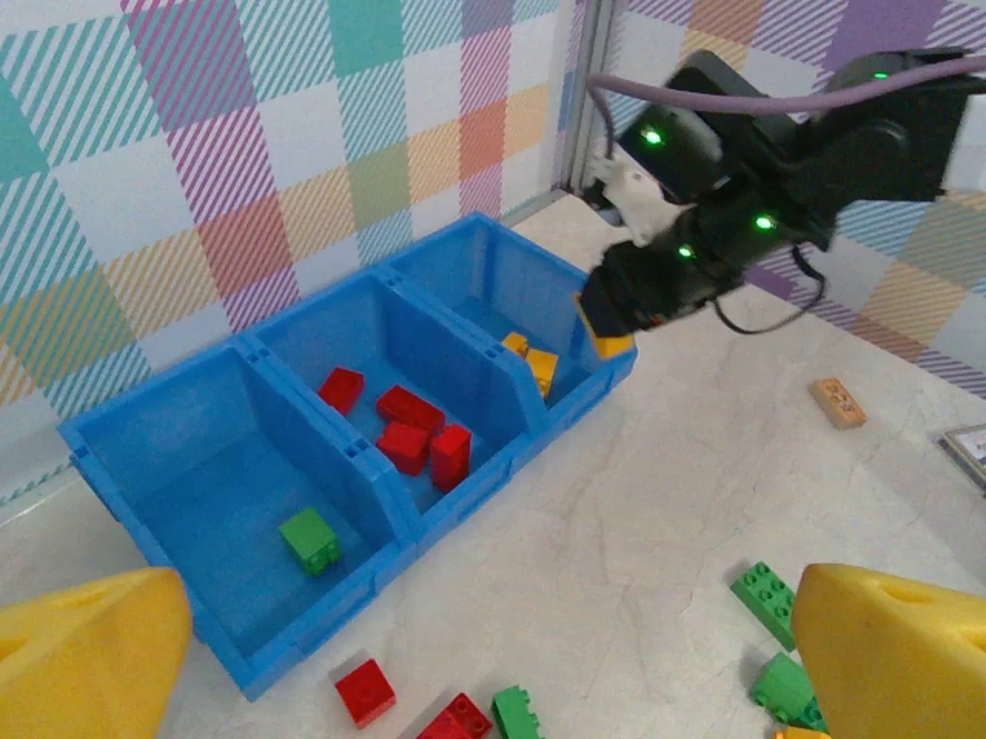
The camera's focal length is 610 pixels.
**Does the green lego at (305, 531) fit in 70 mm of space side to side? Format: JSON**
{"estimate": true}

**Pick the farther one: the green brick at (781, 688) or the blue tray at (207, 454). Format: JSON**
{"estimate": "blue tray"}

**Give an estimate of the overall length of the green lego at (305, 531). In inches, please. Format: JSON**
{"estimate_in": 1.9}

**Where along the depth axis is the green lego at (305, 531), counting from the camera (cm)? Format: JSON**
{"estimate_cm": 49.2}

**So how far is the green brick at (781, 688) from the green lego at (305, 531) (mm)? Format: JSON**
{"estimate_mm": 380}

